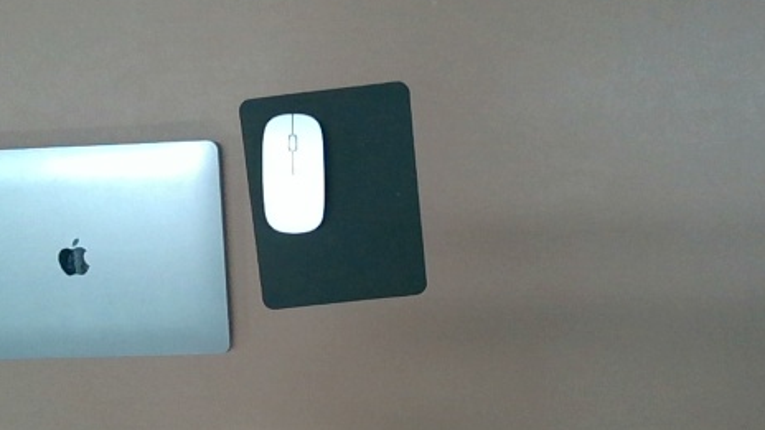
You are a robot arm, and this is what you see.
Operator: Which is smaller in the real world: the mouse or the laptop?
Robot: The mouse
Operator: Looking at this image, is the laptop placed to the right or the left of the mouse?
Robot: Left
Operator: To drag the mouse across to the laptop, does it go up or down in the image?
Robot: Down
